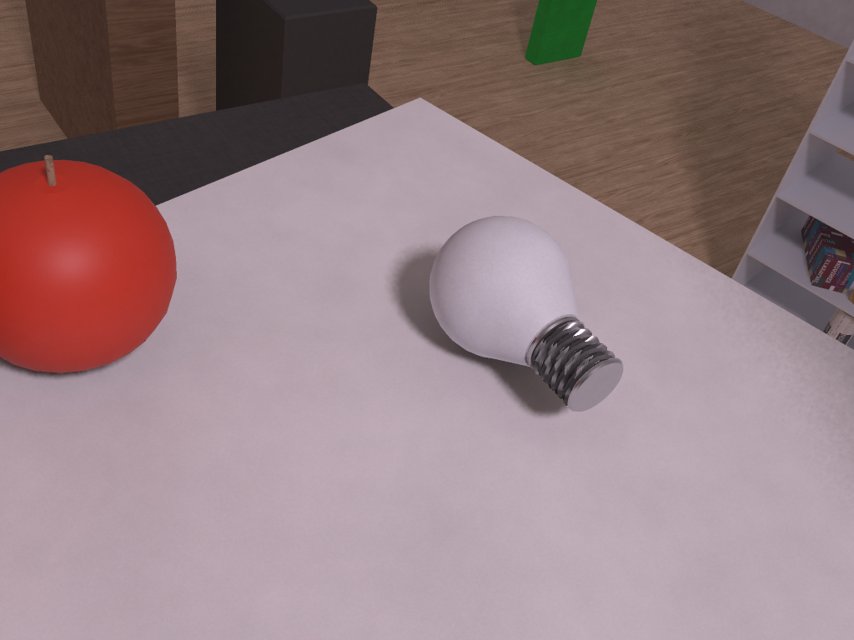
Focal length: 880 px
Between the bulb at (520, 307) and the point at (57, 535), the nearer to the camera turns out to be the point at (57, 535).
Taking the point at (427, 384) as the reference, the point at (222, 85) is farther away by 141.5 centimeters.
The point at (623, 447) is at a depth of 33.4 centimeters.
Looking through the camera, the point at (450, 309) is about 33.0 centimeters away.
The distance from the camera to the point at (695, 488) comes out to 32.4 centimeters.
